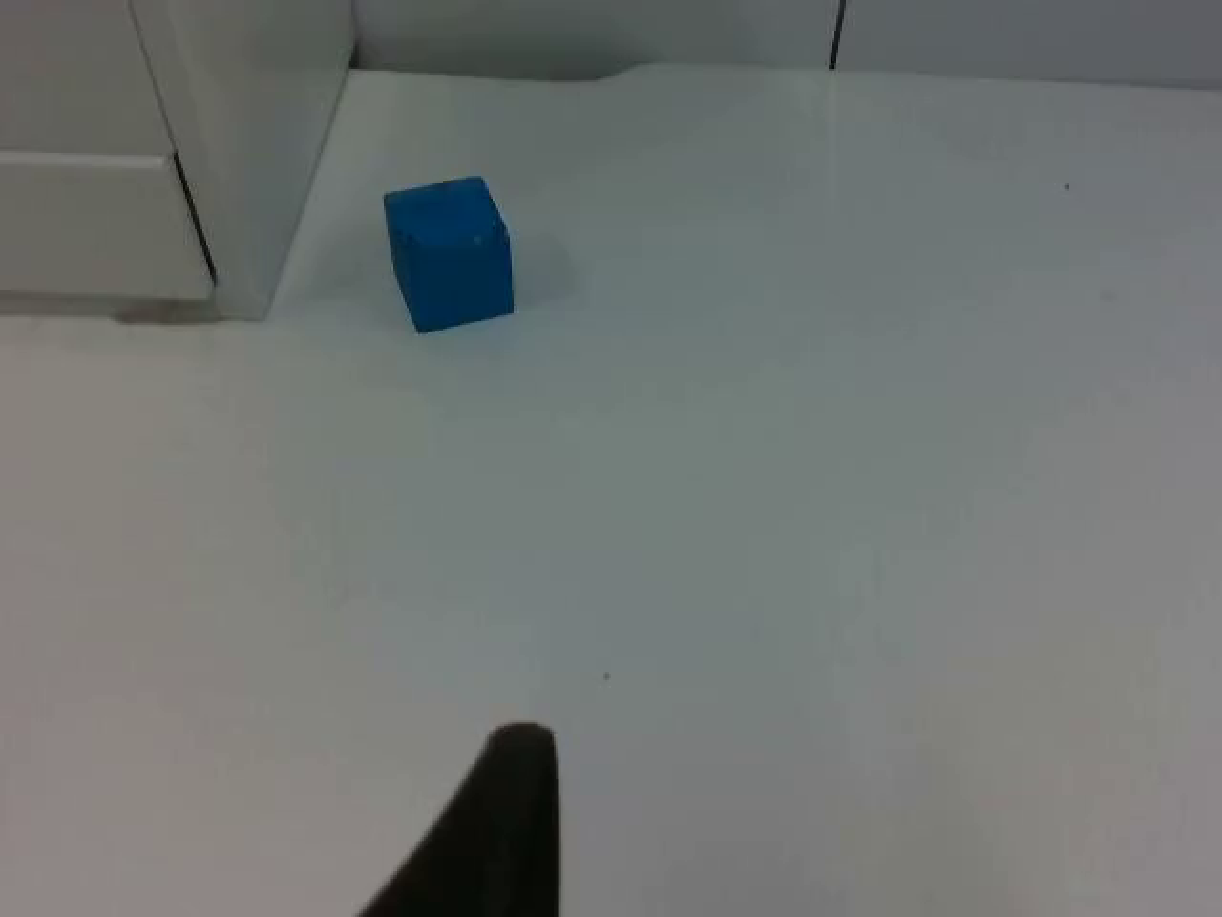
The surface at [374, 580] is 0.0 cm above the table.
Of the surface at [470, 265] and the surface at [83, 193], the surface at [83, 193] is higher.
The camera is 37.3 cm above the table.
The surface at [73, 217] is 6.2 cm above the table.
